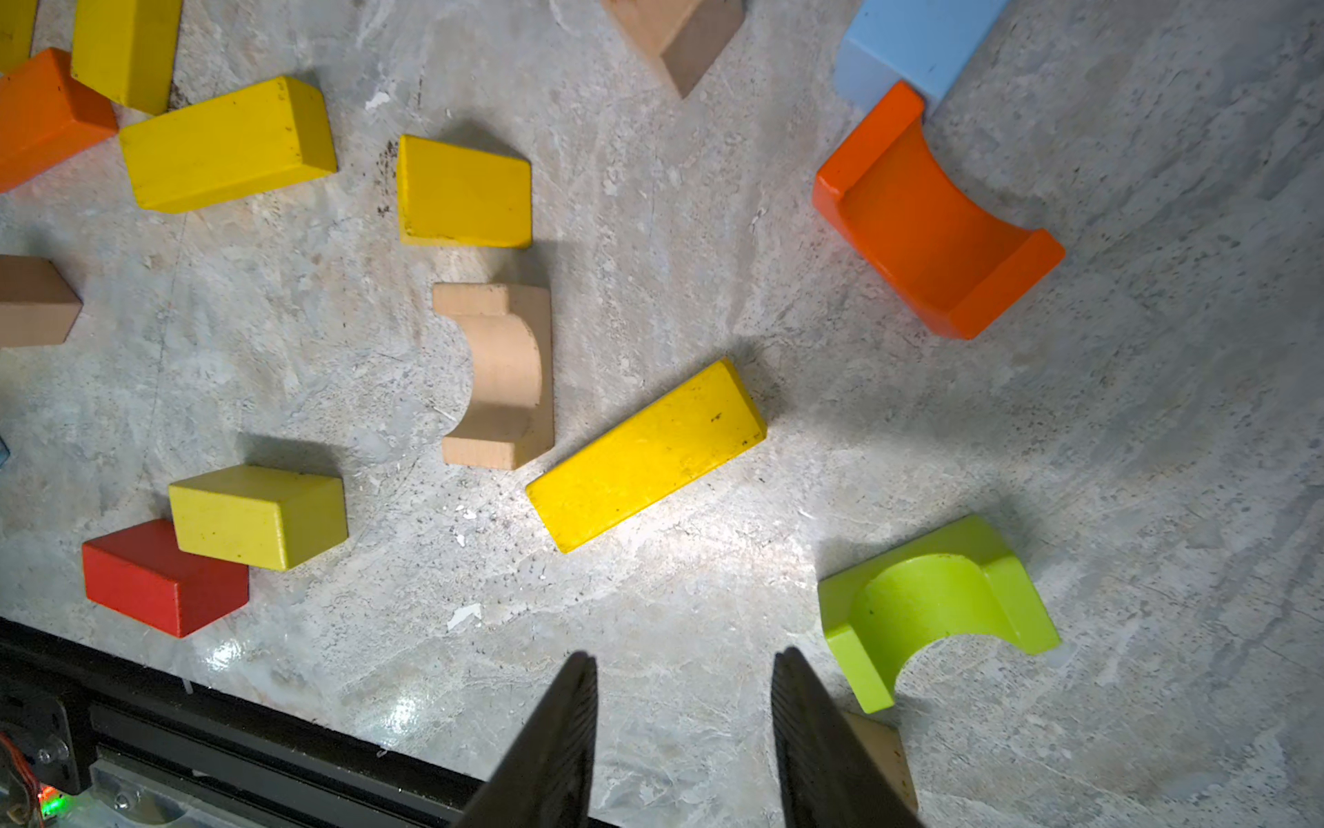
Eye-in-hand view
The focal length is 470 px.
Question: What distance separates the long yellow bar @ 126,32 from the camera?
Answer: 182mm.

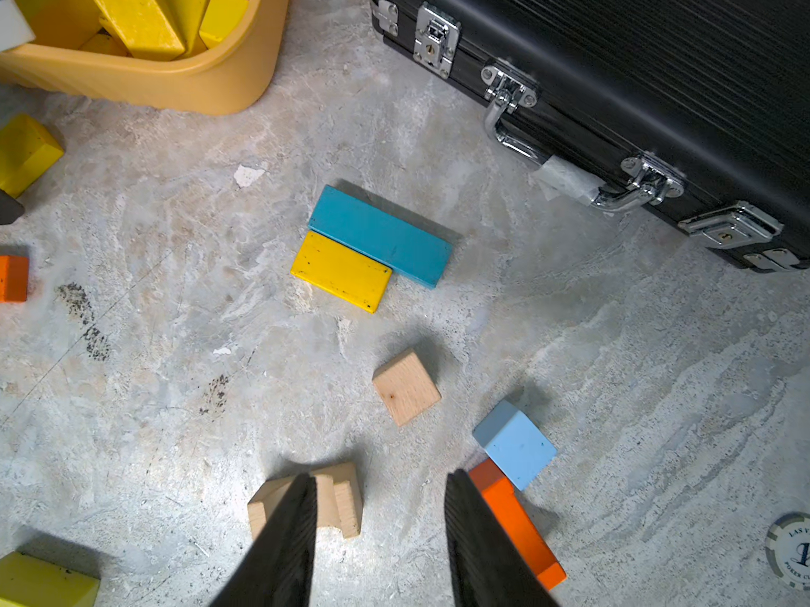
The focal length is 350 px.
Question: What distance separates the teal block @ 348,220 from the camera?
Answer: 228mm.

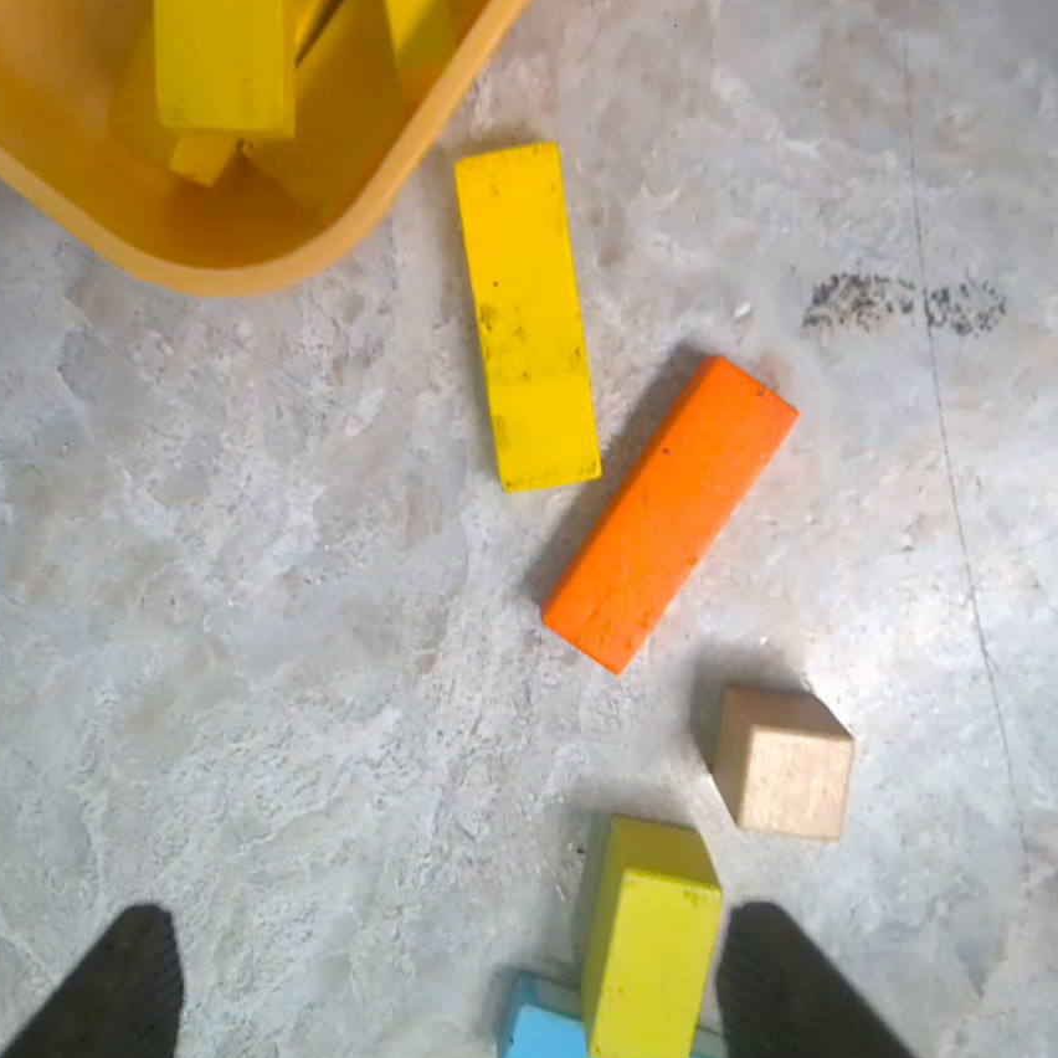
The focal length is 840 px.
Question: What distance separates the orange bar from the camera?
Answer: 236mm.

